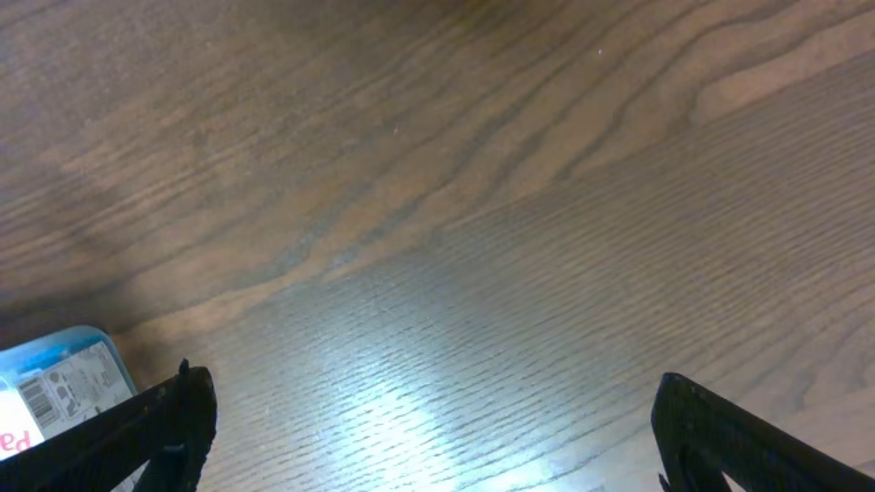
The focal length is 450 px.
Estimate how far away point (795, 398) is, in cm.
25.7
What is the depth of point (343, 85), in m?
0.24
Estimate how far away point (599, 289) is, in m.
0.25
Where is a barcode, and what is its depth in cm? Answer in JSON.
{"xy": [37, 402], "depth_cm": 20.8}
